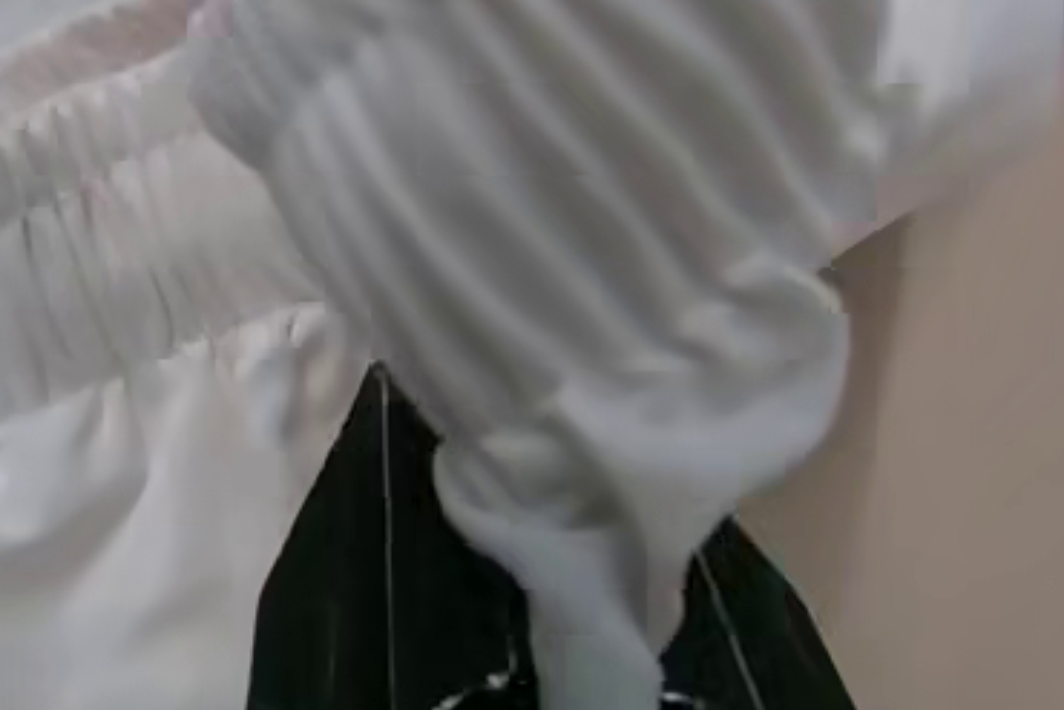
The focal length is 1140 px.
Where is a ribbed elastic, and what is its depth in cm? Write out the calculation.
Position in the image: (67, 234)
Edge pixels: (18, 49), (145, 363)
Span in the image = √((145 - 18)² + (363 - 49)²) = 339 px
True span ≈ 3.7 cm
Distance = focal length · true span / span in the image = 1140 · 3.7 / 339 = 12.4 cm
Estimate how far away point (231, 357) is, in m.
0.12
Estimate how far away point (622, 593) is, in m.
0.06
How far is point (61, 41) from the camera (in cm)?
12.0
